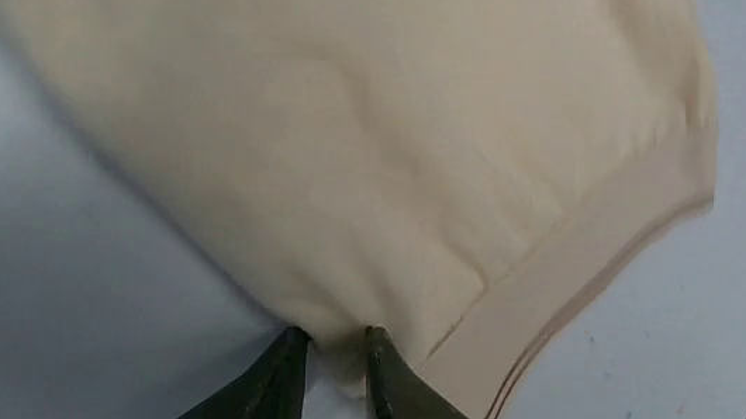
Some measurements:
hmm, the beige garment located at (422, 117)... left of my hand or right?
For the beige garment located at (422, 117), it's right.
What depth would a depth sensor at the camera report for the beige garment located at (422, 117)?
I'd estimate 148 millimeters.
